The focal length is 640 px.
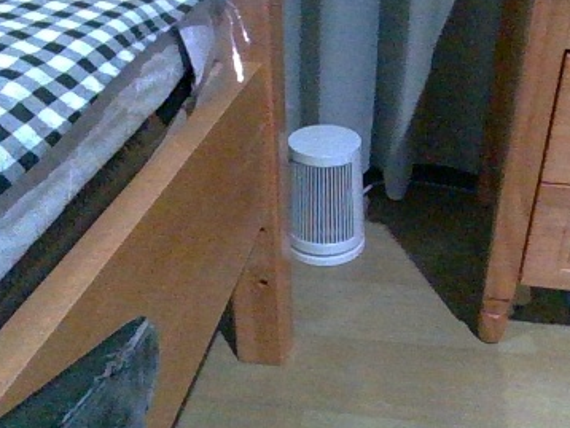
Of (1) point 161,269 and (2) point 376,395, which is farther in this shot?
(2) point 376,395

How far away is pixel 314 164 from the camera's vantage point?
0.91 meters

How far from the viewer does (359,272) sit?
97.2 centimetres

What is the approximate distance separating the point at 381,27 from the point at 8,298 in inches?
31.73

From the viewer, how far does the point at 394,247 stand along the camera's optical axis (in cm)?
102.0

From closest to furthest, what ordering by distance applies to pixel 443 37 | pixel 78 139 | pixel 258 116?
pixel 78 139 < pixel 258 116 < pixel 443 37

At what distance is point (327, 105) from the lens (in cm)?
101.0

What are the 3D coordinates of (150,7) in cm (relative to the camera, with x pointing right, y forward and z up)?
(-8.5, 41.5, 13.2)

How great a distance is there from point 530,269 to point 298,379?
0.32 m

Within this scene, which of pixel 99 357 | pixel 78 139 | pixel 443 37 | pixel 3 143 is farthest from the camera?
pixel 443 37

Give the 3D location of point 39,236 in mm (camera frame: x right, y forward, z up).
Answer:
(-117, 318, -11)

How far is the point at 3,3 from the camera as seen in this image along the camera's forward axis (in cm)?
39.2

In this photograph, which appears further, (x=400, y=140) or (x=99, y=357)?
(x=400, y=140)

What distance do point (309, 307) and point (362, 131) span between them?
0.32 meters

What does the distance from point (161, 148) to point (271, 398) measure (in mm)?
431

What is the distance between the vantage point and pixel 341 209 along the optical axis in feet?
3.14

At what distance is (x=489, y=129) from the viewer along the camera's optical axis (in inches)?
41.37

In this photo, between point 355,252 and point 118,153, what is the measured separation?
64.8 centimetres

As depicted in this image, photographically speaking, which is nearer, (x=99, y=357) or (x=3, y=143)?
(x=99, y=357)

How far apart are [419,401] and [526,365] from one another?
0.15 meters

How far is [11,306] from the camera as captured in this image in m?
0.31

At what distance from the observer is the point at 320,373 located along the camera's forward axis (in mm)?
807

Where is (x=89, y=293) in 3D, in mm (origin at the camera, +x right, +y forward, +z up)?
(-95, 324, -39)
